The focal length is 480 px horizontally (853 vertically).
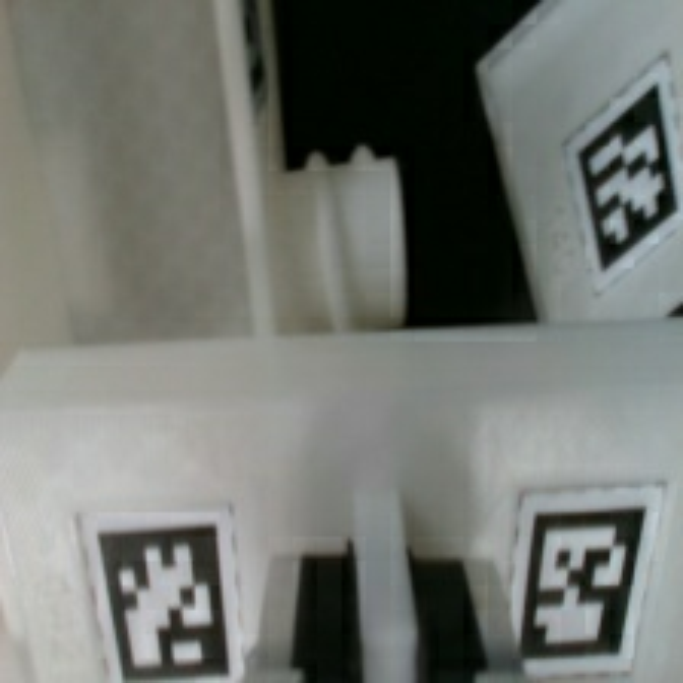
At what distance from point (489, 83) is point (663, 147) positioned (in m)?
0.043

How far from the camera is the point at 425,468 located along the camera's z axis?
0.239ft

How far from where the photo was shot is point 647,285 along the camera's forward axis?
0.124 m

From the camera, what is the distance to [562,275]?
12.3cm

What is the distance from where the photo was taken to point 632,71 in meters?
0.112

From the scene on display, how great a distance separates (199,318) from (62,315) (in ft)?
0.110

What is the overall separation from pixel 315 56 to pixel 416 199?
0.033m

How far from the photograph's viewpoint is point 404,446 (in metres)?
0.072

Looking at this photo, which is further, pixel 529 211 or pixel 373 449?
pixel 529 211

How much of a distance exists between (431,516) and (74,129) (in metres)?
0.097

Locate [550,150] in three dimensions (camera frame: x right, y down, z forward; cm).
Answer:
(4.9, -2.5, 11.6)

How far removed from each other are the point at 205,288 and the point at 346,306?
1.92 inches

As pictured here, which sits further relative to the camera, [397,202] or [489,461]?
[397,202]

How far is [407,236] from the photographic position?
0.428 feet

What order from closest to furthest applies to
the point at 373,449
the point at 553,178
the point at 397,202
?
the point at 373,449 → the point at 397,202 → the point at 553,178

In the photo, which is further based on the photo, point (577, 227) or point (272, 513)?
point (577, 227)

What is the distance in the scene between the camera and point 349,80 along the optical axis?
0.121 m

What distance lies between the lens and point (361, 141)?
12.5 cm

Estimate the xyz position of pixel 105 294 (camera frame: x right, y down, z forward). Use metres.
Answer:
(-0.062, -0.006, 0.124)

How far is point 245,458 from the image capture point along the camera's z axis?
0.072 meters

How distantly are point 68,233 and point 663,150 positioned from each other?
14.6 centimetres

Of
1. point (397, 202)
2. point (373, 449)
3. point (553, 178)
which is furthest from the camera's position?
point (553, 178)

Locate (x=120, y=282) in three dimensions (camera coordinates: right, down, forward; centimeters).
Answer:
(-5.8, -0.8, 12.3)
